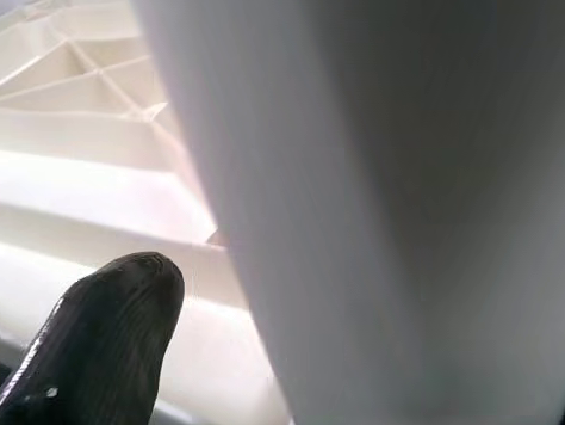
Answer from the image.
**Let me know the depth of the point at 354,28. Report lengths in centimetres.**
7 centimetres

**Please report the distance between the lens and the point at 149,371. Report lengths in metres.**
0.08 metres

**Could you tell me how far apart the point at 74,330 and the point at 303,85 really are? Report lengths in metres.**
0.05 metres

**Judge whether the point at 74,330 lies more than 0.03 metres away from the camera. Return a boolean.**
True

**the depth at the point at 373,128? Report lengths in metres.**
0.07 metres

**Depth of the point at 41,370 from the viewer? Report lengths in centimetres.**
6 centimetres

